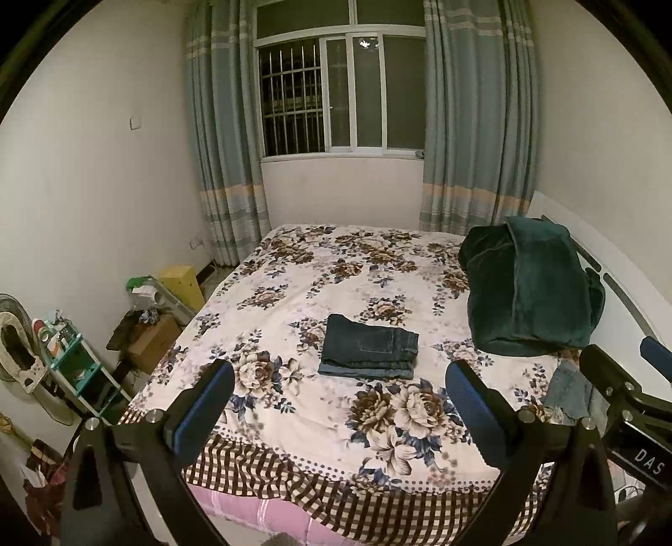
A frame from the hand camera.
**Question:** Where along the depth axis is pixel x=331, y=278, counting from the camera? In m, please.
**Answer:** Approximately 1.26 m

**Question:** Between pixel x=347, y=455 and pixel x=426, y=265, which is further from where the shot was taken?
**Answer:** Pixel x=426, y=265

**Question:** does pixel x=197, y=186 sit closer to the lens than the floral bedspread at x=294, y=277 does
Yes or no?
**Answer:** No

